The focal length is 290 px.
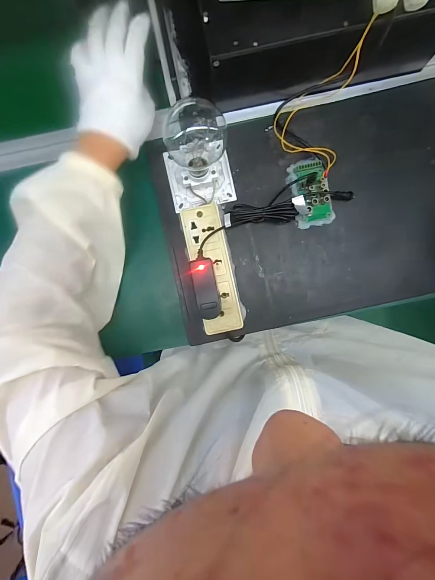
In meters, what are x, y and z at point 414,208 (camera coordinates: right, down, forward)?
(0.282, -0.117, 0.413)

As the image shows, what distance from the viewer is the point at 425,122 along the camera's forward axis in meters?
0.406

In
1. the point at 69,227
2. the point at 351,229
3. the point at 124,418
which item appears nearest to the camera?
the point at 124,418

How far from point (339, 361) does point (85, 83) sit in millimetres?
475

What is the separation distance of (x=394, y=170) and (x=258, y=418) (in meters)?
0.394

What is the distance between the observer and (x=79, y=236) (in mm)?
316

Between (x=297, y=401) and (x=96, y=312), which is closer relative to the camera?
(x=297, y=401)

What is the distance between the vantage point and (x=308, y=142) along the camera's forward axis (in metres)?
0.413

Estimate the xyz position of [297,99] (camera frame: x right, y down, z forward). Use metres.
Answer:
(0.111, -0.265, 0.402)

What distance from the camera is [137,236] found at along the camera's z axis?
42.0cm

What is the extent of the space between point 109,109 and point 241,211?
197mm

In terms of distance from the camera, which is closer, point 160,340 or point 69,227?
point 69,227

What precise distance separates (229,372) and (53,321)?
0.222m

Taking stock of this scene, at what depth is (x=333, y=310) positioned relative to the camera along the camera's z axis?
1.337 feet

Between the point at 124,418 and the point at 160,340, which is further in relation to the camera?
the point at 160,340

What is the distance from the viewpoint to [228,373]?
0.391 m

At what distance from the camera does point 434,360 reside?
13.94 inches

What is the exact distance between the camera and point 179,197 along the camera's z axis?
40.9 cm

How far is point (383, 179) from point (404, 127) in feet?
0.259

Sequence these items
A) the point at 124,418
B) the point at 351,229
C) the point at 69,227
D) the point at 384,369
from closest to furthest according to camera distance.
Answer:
1. the point at 124,418
2. the point at 69,227
3. the point at 384,369
4. the point at 351,229

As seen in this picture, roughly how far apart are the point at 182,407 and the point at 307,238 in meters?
0.278

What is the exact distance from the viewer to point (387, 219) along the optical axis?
0.417 metres

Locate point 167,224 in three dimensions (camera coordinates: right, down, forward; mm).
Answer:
(-73, -94, 415)
